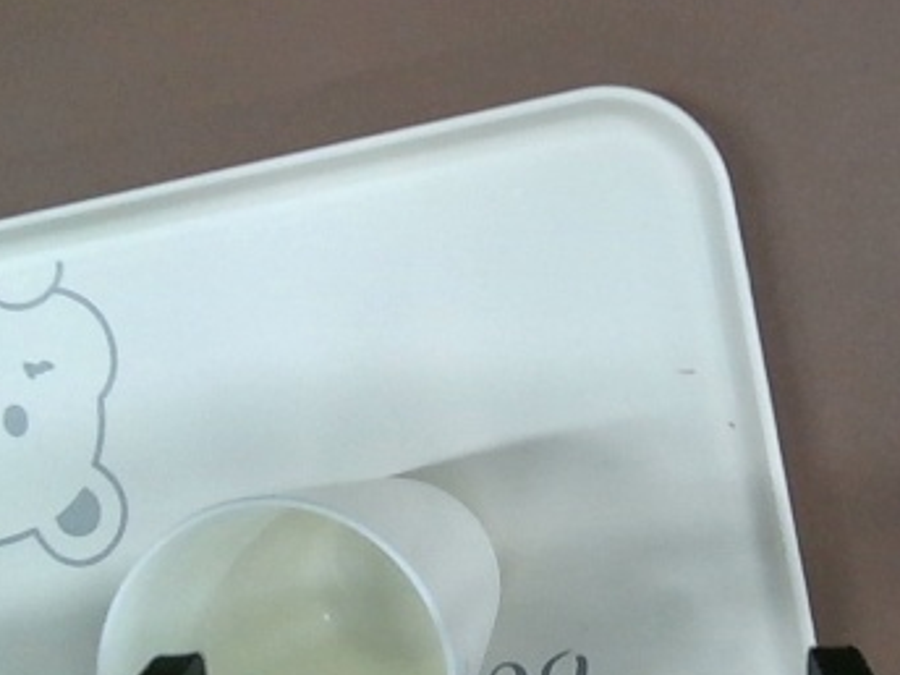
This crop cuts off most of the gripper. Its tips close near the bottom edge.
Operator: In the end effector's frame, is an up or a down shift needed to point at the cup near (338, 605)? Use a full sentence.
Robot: For pointing at the cup near (338, 605), the required vertical shift in the end effector's frame is down.
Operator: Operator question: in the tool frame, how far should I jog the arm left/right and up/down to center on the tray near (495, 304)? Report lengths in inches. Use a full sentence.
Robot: To center the tray near (495, 304) on the tool axis, the gripper moves 0.4 in left and 1.7 in up.
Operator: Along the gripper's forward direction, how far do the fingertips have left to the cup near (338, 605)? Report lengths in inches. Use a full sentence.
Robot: The fingertips would come level with the cup near (338, 605) after a forward move of 4.7 in.
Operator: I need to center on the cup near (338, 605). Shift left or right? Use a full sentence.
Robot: For alignment with the cup near (338, 605), the direction of travel is left.
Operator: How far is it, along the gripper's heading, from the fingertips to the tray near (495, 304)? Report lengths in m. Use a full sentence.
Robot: The gripper's remaining advance to be level with the tray near (495, 304) is 0.123 m.
